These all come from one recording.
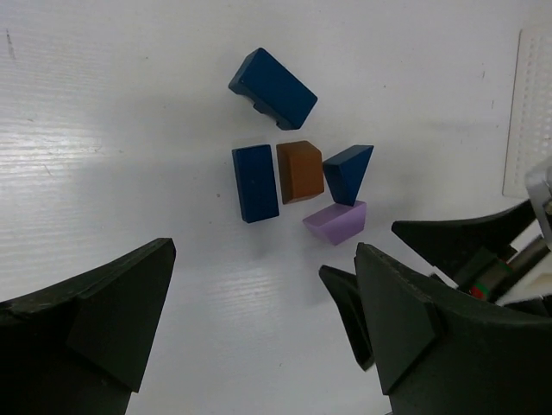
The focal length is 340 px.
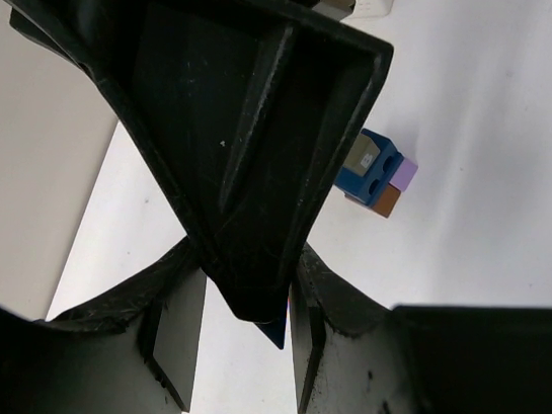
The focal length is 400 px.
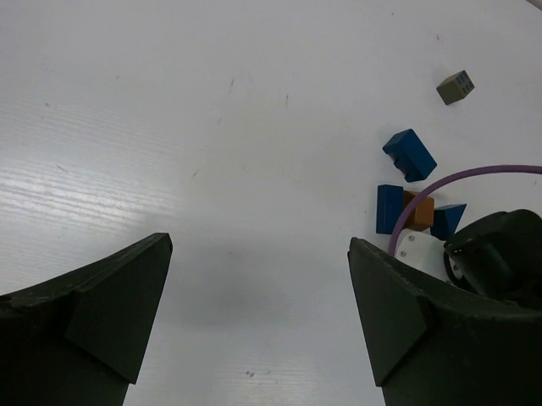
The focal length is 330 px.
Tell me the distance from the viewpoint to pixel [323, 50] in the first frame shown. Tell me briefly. Around 291 millimeters.
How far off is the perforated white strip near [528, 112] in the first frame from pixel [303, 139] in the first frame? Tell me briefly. That's roughly 293 millimeters.
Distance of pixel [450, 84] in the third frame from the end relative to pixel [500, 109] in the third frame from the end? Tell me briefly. Around 91 millimeters, point to point.
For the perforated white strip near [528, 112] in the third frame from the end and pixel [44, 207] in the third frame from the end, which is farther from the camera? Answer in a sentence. The perforated white strip near [528, 112] in the third frame from the end sits farther back.
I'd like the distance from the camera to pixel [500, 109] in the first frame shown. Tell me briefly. Close to 401 millimeters.
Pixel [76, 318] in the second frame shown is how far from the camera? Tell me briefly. Its depth is about 69 millimeters.
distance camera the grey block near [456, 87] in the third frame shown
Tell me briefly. Looks like 434 millimeters.
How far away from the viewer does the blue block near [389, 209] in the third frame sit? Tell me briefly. Maybe 397 millimeters.
